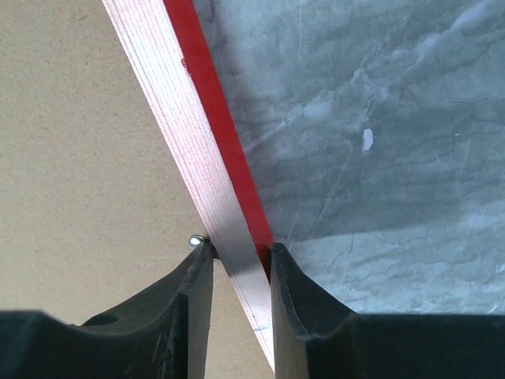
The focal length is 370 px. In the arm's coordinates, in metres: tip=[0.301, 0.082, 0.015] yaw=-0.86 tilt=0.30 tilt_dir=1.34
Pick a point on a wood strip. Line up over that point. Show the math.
Wood strip: pixel (182, 136)
Going straight down, the gripper lands at: (242, 248)
Gap right in the image ≈ -0.021 m
Gap up in the image ≈ 0.047 m
Image right, in the arm's axes = (cos(yaw), sin(yaw)) = (cos(-0.86), sin(-0.86)) = (0.652, -0.758)
Image up, in the arm's axes = (-sin(yaw), cos(yaw)) = (0.758, 0.652)
Move = gap right × image right + gap up × image up = -0.021 × (0.652, -0.758) + 0.047 × (0.758, 0.652) = (0.022, 0.047) m
Target = tip + move = (0.301, 0.082) + (0.022, 0.047) = (0.323, 0.129) m
Length of the move = √(0.022² + 0.047²) = 0.052 m
Lined up before moving (within 0.02 m)? 0.052 ≥ 0.02, so no
